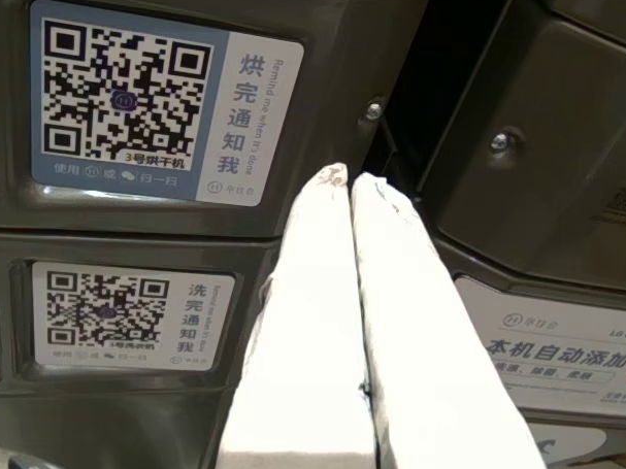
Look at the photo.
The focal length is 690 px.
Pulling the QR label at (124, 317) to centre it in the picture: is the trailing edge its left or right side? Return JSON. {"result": "left"}
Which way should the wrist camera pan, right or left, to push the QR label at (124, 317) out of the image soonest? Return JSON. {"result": "right"}
